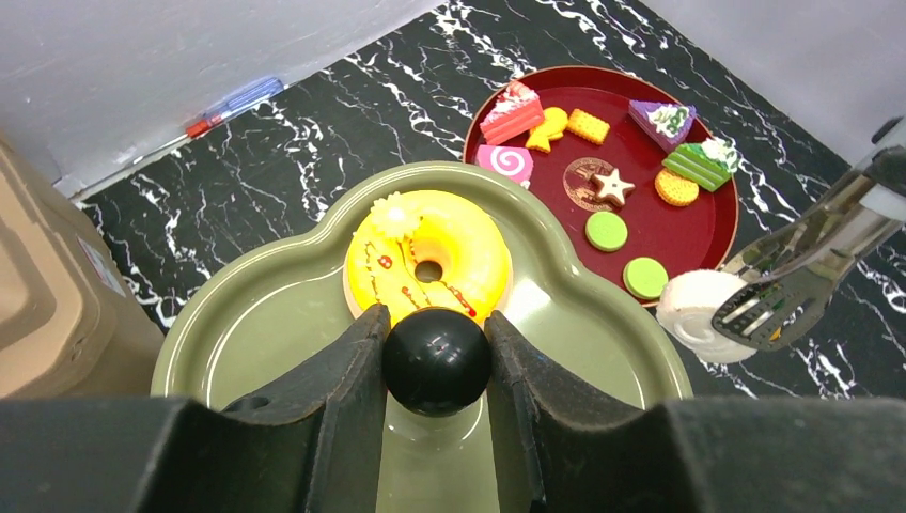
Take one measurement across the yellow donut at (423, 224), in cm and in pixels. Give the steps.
Physical size ≈ 6.2 cm
Opposite edges: (346, 258), (508, 256)
Apparent size = √((508 - 346)² + (258 - 256)²) = 162 px
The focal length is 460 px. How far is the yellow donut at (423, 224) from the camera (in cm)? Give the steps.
Distance from the camera = focal length · physical size / apparent size = 460 · 6.2 / 162 = 17.6 cm
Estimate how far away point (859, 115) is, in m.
0.551
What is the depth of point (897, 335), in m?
0.480
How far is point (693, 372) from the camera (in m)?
0.447
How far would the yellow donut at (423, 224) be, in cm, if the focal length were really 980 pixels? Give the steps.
Distance from the camera = focal length · physical size / apparent size = 980 · 6.2 / 162 = 37.5 cm
